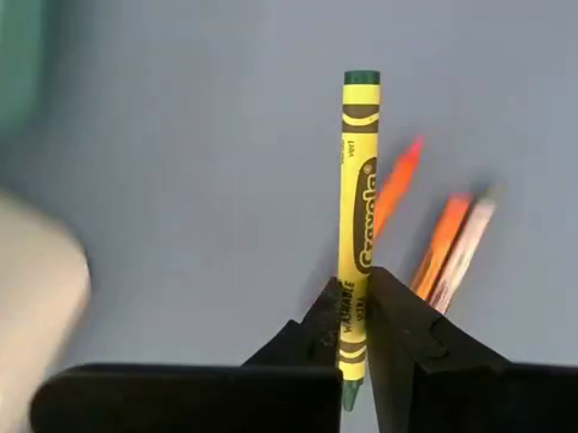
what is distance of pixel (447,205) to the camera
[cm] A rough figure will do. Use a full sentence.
Seen from the camera, pixel (447,205) lies at a depth of 16 cm.
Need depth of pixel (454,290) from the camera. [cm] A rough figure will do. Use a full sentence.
Measured from the camera, pixel (454,290) is 17 cm away.
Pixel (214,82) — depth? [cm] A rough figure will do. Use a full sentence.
From the look of it, pixel (214,82) is 16 cm from the camera.
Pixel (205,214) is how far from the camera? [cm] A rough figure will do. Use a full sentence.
Looking through the camera, pixel (205,214) is about 17 cm away.
